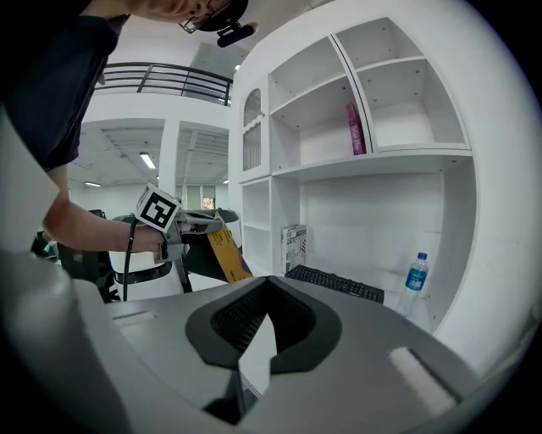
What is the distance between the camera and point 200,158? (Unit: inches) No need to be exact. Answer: I'd estimate 117 inches.
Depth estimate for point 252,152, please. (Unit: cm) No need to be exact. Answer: Close to 65 centimetres.
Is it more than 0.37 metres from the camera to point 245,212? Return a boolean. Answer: true
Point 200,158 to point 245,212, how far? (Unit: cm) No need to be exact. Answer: It's about 316 centimetres.
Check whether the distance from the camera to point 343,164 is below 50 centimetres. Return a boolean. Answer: true
